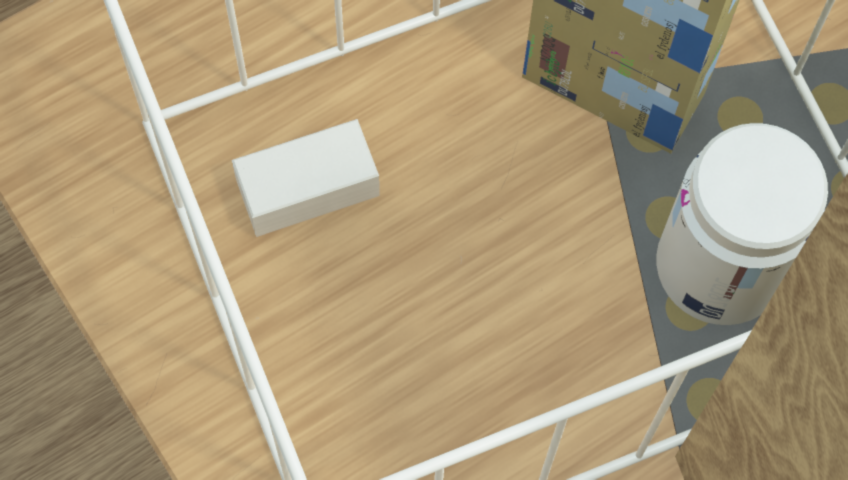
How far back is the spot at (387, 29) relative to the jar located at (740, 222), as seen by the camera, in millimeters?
about 144 millimeters

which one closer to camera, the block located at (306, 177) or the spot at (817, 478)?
the spot at (817, 478)

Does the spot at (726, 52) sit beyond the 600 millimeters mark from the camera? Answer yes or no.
yes

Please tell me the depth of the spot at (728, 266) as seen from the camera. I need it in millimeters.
about 806 millimeters

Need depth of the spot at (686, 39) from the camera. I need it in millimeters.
about 806 millimeters

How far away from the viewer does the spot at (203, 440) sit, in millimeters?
about 866 millimeters

